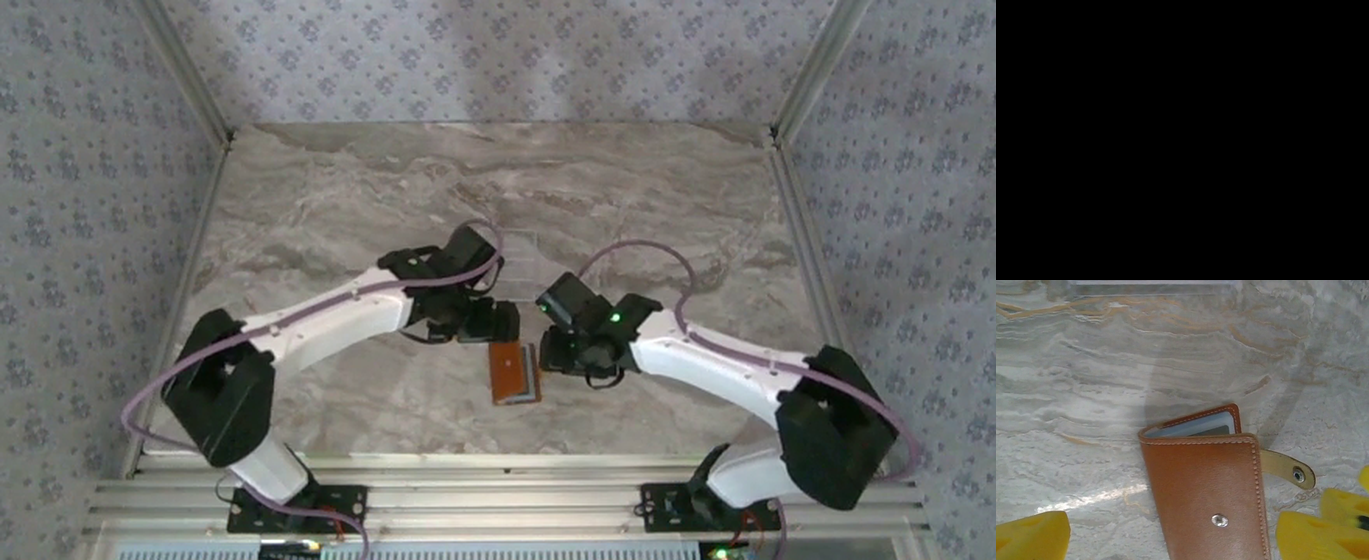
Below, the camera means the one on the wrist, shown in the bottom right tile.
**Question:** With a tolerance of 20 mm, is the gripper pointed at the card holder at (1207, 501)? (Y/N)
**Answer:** N

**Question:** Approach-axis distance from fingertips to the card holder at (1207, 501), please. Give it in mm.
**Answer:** The approach depth from the fingertips to the card holder at (1207, 501) is about 44 mm.

